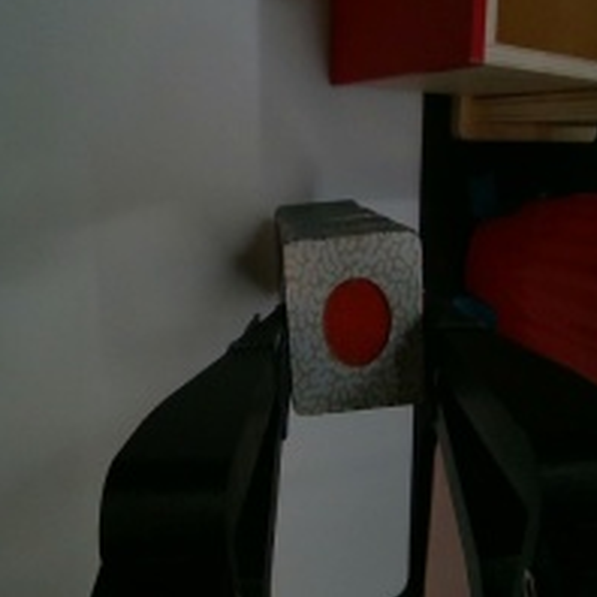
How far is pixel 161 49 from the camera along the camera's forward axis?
189mm

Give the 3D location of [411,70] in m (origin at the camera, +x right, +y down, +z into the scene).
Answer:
(0.043, -0.065, 0.173)

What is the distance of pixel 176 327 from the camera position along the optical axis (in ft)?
0.693

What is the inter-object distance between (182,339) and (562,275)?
0.631 feet

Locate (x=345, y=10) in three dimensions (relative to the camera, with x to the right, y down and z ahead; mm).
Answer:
(21, -99, 211)

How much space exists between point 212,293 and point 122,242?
0.138 feet

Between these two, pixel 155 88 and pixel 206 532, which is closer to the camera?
pixel 206 532

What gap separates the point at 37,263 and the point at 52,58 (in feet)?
0.185

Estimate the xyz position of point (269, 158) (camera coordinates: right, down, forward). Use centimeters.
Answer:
(-1.3, -4.9, 21.9)

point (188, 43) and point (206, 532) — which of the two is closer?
point (206, 532)

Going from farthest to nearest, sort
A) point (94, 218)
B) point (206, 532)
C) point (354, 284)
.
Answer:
point (94, 218) → point (354, 284) → point (206, 532)

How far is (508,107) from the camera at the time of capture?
0.246 metres

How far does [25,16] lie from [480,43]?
0.511 feet

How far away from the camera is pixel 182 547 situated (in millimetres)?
65

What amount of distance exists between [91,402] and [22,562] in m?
0.053

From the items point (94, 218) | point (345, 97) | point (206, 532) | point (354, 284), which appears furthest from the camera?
point (345, 97)

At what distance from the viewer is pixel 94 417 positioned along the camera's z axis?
7.93 inches

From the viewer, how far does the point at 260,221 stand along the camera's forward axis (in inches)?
8.76

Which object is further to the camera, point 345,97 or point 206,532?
point 345,97

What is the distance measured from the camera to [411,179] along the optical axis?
26.3 cm

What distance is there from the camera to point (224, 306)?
221 mm

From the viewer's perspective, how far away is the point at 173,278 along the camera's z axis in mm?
207

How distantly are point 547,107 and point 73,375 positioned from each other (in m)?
0.238
